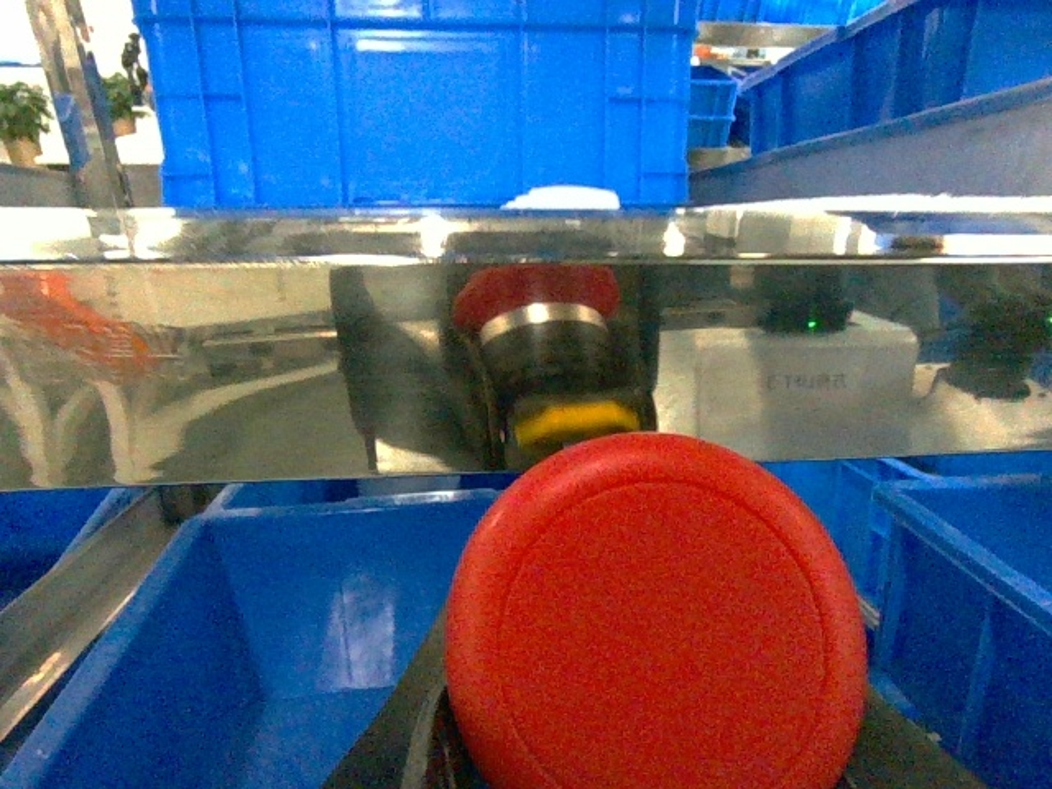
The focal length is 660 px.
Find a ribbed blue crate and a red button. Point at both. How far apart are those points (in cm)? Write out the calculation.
Ribbed blue crate: pixel (298, 102), depth ≈ 48.5 cm
Red button: pixel (655, 623), depth ≈ 6.2 cm
Offset in the image plane ≈ 31.1 cm
Depth offset = 48.5 − 6.2 = 42.3 cm
Straight-line distance = √(offset in the image plane² + depth offset²) = √(31.1² + 42.3²) = 52.5 cm
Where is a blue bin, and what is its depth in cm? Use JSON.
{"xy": [268, 636], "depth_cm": 54.6}
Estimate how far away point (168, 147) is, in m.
0.48
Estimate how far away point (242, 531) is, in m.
0.52
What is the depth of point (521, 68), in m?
0.50
